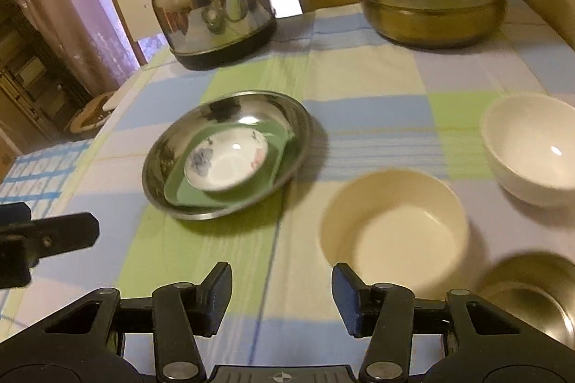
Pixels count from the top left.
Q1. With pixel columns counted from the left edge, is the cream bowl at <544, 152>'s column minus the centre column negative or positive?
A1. positive

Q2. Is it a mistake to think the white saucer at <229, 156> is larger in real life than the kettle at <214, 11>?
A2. yes

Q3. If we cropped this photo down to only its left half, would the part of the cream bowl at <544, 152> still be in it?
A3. no

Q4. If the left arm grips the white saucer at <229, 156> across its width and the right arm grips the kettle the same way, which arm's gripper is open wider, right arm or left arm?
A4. right arm

